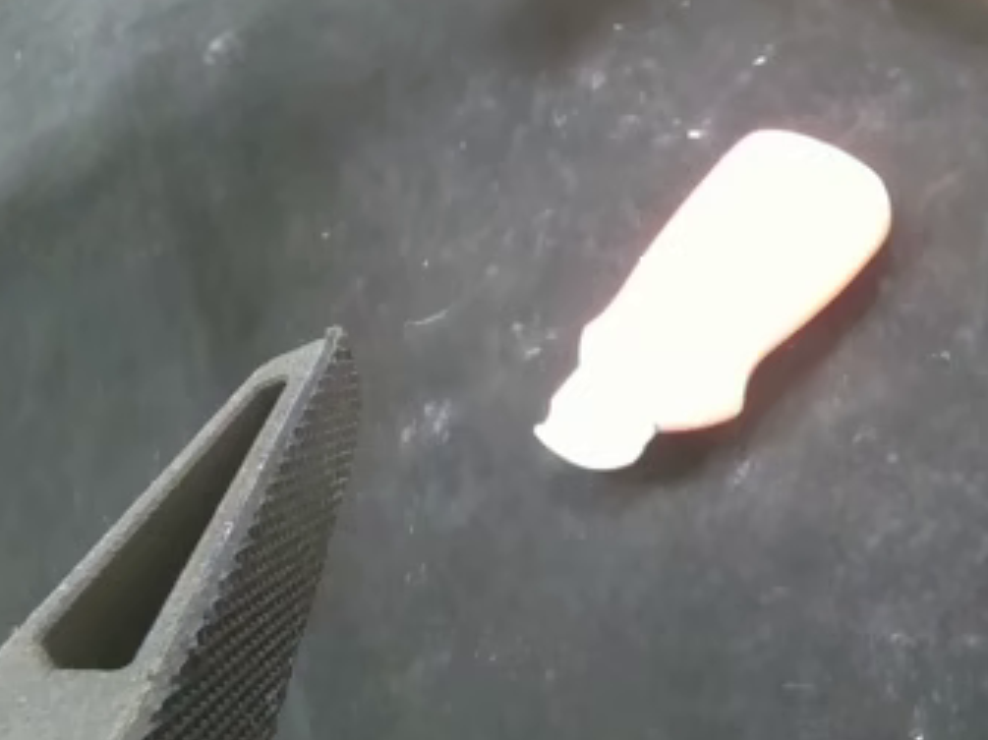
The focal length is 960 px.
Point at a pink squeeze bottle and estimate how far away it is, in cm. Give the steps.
Pixel: (744, 266)
Edges: (575, 464), (845, 152)
Span in pixels = sqrt((845 - 575)^2 + (464 - 152)^2) = 413 px
Real span ≈ 12.0 cm
Depth = focal length * real span / span in pixels = 960 * 12.0 / 413 = 27.9 cm
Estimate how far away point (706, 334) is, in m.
0.27
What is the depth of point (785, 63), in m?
0.34
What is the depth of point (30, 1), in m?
0.61
